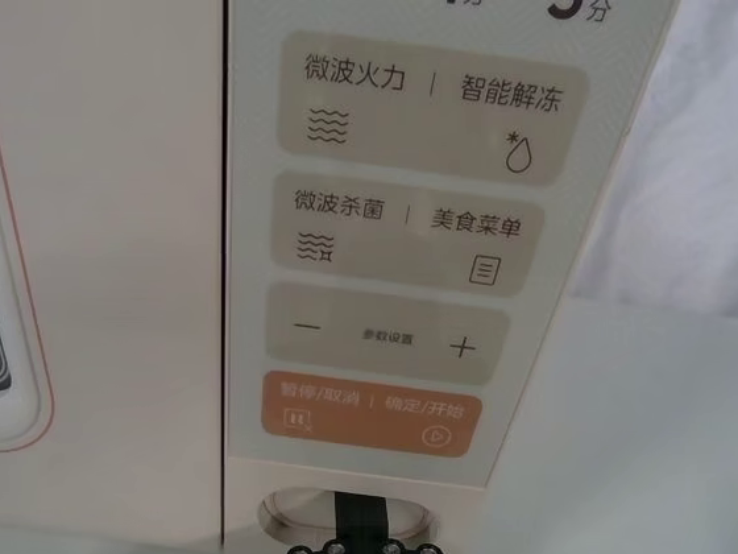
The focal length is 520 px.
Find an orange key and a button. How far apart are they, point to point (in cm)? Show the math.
Orange key: at (369, 416), depth ≈ 14.1 cm
Button: at (297, 505), depth ≈ 16.3 cm
Gap in the image plane ≈ 3.9 cm
Depth gap = 16.3 − 14.1 = 2.2 cm
Straight-line distance = √(gap in the image plane² + depth gap²) = √(3.9² + 2.2²) = 4.5 cm
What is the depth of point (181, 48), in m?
0.097
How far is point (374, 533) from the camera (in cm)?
14.8
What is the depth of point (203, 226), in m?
0.115
